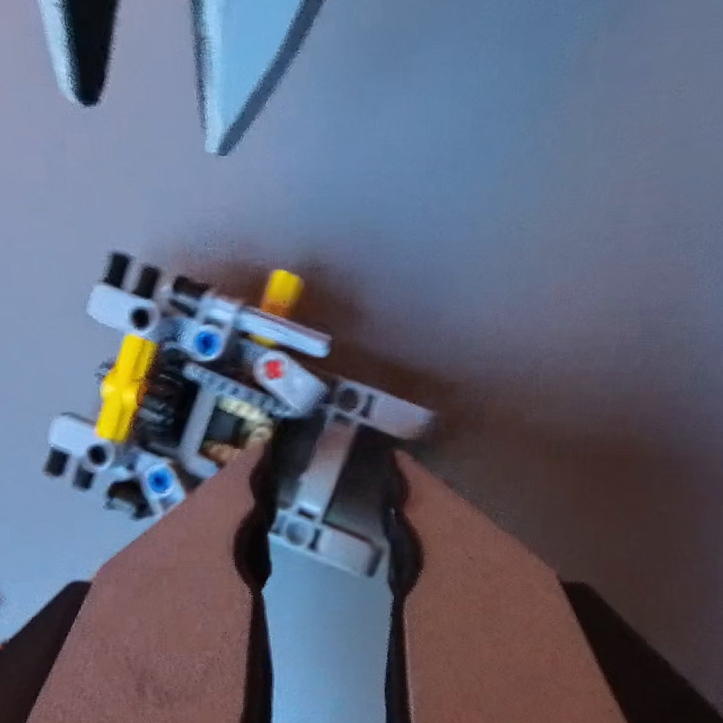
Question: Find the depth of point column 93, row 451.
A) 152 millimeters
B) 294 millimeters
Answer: A

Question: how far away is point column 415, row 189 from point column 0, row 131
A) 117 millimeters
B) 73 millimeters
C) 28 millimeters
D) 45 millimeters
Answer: A

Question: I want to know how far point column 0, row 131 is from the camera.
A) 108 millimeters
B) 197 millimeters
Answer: B

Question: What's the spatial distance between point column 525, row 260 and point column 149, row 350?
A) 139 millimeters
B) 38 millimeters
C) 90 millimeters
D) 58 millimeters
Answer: C

